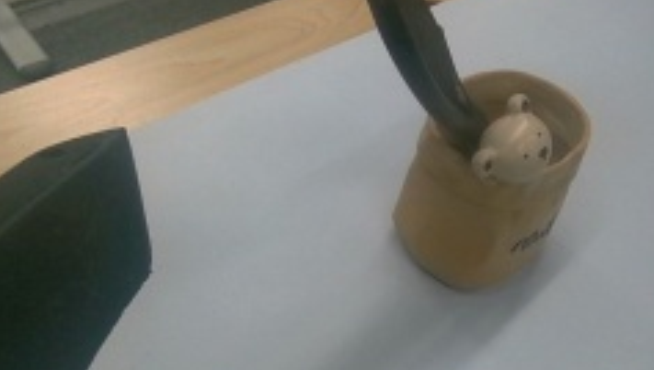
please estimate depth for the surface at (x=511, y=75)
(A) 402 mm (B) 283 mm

(B) 283 mm

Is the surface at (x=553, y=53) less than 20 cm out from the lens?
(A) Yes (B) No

(B) No

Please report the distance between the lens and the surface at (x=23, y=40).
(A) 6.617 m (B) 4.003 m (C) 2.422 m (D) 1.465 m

(D) 1.465 m

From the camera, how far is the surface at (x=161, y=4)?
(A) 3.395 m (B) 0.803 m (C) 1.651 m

(C) 1.651 m

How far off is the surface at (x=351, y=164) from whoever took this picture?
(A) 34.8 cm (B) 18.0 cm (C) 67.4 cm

(A) 34.8 cm

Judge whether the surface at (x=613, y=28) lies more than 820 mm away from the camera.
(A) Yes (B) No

(B) No

